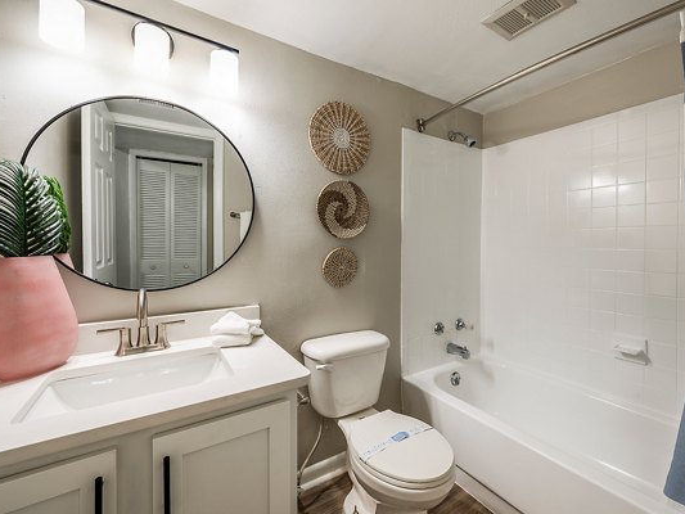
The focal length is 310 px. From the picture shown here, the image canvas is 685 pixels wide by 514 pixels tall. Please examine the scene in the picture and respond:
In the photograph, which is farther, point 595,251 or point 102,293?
point 595,251

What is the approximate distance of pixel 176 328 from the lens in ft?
4.11

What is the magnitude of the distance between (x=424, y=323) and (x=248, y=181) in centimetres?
135

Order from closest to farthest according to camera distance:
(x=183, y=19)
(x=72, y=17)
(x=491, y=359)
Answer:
(x=72, y=17)
(x=183, y=19)
(x=491, y=359)

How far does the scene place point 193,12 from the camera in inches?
51.2

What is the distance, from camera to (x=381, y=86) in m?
1.80

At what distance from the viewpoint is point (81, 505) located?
2.36 feet

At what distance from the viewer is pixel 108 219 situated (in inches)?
46.1

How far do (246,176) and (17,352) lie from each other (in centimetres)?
93

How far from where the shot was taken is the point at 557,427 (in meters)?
1.78

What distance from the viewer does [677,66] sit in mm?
1404

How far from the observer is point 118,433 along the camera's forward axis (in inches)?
28.9

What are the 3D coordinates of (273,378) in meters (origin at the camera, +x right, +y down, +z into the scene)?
(-0.21, 0.37, 0.94)

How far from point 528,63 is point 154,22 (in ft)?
5.88

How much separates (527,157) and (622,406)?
4.97 feet

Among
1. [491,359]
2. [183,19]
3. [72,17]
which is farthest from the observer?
[491,359]

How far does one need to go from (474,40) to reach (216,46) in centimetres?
118

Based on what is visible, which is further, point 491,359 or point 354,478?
point 491,359

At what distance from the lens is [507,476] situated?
1.35 meters

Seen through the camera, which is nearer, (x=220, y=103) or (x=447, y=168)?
(x=220, y=103)

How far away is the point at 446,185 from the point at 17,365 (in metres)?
2.14

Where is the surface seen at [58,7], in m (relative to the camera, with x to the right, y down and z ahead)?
(-0.92, -0.81, 1.04)

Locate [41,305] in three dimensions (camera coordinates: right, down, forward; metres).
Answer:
(-0.87, 0.14, 0.92)
